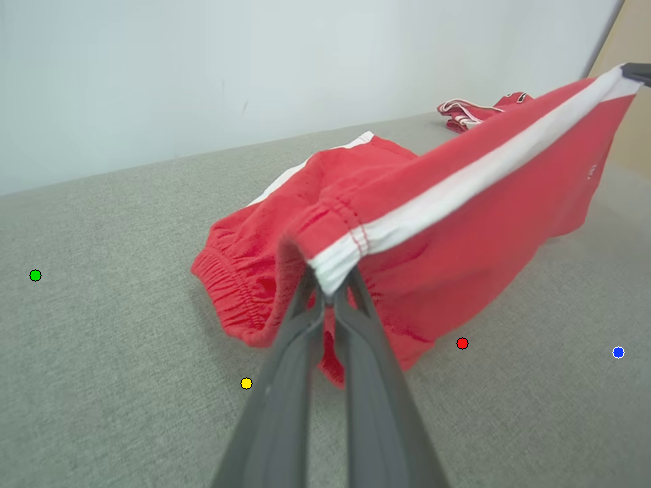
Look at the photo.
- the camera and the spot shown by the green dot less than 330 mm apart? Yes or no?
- Yes.
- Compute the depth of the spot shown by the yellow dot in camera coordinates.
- 178 mm.
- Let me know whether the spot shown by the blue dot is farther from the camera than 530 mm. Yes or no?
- No.
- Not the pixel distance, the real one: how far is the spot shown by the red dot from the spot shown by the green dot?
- 296 mm.
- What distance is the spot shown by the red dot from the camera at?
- 218 mm.
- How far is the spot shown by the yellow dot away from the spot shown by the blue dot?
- 273 mm.
